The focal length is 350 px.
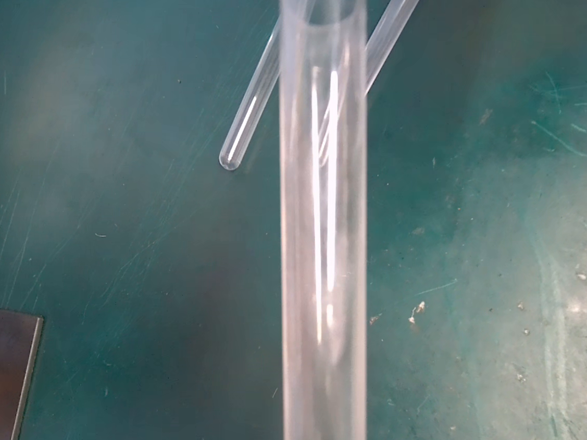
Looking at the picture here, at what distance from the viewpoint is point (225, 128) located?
0.25 meters

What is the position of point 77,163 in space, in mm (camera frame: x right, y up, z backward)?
(-158, 37, -281)

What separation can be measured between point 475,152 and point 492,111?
2.4 centimetres

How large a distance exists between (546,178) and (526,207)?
0.02 metres

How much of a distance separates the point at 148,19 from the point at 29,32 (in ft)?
0.39

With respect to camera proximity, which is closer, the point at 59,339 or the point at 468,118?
the point at 468,118

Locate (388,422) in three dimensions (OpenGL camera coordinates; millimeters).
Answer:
(50, -99, -169)

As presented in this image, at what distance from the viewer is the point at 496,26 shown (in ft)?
0.68

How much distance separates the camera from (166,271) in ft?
0.77

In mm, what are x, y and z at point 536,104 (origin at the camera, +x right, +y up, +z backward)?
(132, 57, -187)

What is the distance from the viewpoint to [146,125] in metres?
0.27

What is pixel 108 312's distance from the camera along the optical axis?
23.9 centimetres

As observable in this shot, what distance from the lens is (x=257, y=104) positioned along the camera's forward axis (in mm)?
243

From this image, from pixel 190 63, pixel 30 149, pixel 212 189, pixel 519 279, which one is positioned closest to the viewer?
pixel 519 279

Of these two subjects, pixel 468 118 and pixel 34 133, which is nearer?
pixel 468 118

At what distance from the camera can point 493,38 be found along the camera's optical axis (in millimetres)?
205

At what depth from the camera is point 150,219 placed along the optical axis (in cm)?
24.7

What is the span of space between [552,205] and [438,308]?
3.01 inches

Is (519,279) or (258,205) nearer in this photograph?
(519,279)

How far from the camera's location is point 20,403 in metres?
0.24

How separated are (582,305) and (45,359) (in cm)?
32.6

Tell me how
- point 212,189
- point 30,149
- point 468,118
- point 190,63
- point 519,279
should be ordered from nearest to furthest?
point 519,279 < point 468,118 < point 212,189 < point 190,63 < point 30,149

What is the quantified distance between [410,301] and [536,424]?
79 mm
